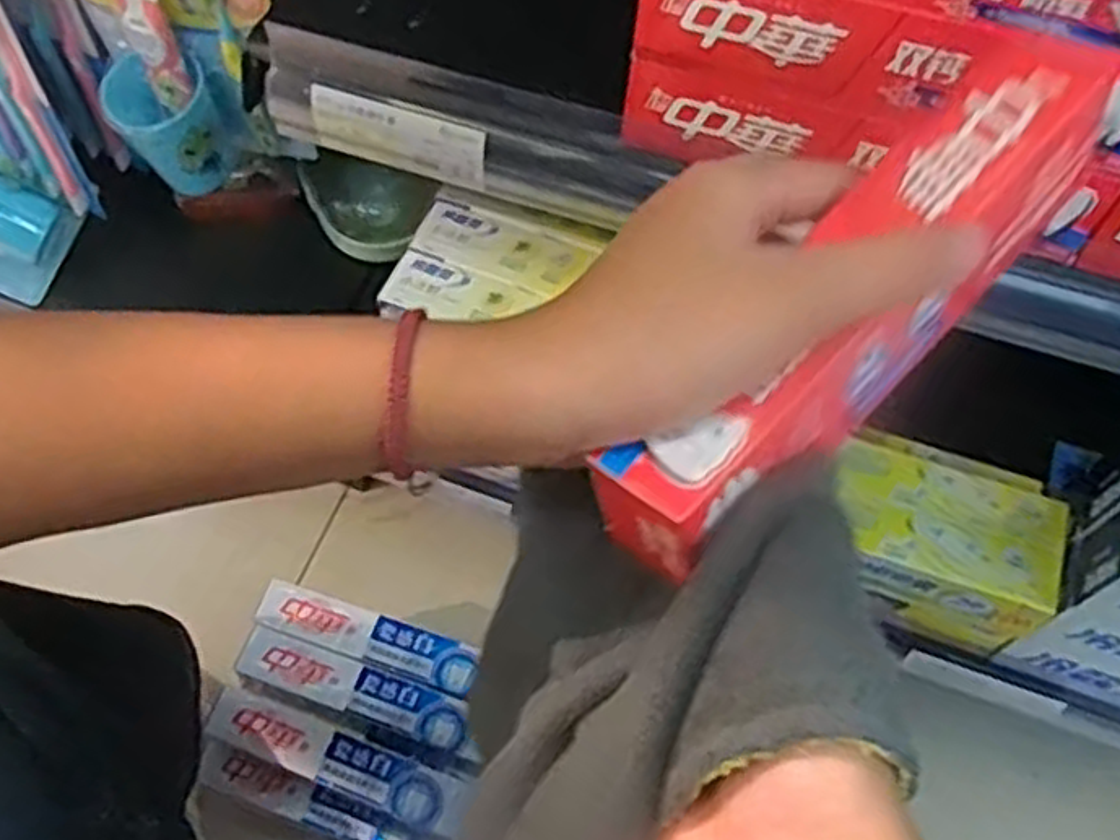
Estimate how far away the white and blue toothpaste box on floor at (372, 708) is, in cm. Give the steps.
Edge pixels: (243, 645), (471, 743)
True size ≈ 16.3 cm
Apparent size = √((471 - 243)² + (743 - 645)²) = 248 px
Focal length ≈ 990 px
Depth = focal length × true size / apparent size = 990 × 16.3 / 248 = 65.1 cm
